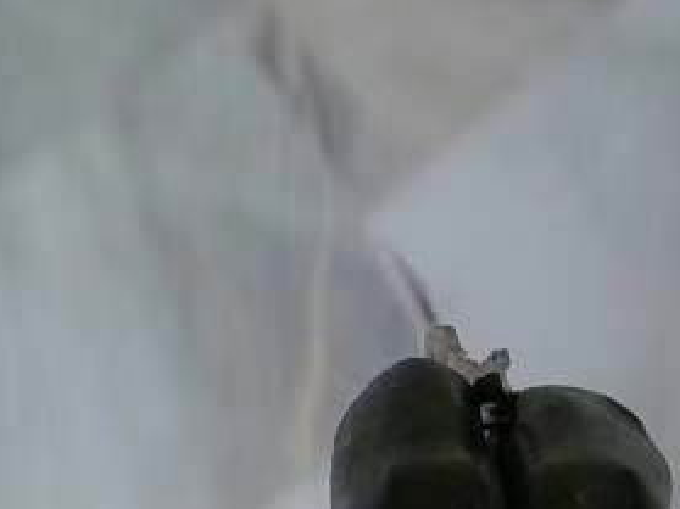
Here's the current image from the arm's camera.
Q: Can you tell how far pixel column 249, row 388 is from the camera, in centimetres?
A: ~70.5 cm.
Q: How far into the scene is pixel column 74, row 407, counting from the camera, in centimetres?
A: ~73.0 cm.
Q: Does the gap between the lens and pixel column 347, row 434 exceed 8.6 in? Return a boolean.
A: False
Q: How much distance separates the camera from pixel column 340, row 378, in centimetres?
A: ~69.5 cm.
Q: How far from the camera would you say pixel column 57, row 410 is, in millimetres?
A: ~733 mm.
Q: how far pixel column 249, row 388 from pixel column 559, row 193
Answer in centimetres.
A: ~26.7 cm.
